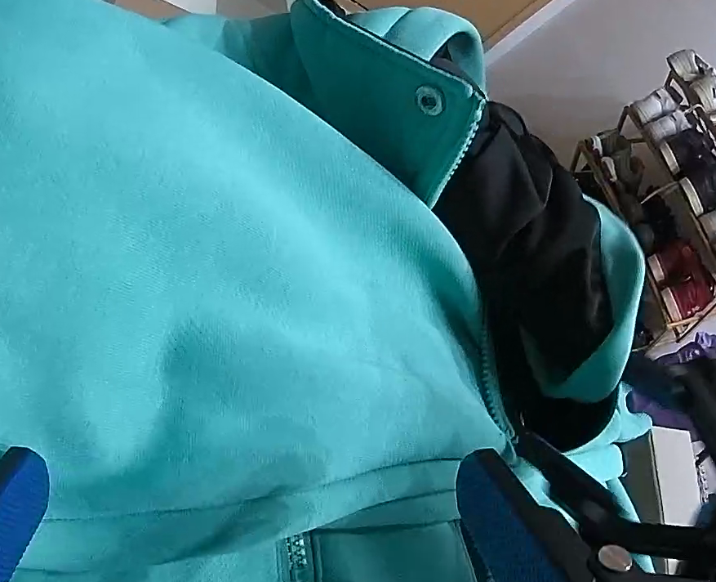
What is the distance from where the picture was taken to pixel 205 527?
11.2cm

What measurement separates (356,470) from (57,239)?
10.3 centimetres

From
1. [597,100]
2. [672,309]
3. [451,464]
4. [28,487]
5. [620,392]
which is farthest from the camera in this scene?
[597,100]

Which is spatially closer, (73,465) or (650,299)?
(73,465)

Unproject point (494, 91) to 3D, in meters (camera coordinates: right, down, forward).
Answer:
(0.637, -0.874, 2.069)

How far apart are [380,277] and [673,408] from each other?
6.24 inches

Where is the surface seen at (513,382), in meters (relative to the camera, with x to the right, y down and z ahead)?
(0.076, 0.043, 0.234)

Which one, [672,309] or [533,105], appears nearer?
[672,309]

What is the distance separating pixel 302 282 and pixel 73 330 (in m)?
0.066

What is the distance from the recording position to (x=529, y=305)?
231mm

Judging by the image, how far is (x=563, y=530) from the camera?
0.268 feet

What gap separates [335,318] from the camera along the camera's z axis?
150mm

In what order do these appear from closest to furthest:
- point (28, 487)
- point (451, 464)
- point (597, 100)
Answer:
point (28, 487) → point (451, 464) → point (597, 100)

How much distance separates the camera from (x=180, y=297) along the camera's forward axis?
117 mm

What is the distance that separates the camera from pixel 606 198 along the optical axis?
139.6cm

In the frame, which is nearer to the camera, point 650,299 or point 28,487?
point 28,487

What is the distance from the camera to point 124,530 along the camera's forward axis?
10.0 cm

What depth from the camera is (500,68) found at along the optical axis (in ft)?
6.765

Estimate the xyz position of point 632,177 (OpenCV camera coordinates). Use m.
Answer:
(0.841, -0.339, 1.329)

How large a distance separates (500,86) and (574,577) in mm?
2276

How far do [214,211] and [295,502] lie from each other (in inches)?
3.20

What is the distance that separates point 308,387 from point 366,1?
78.52 inches

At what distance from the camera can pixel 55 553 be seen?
3.43 inches
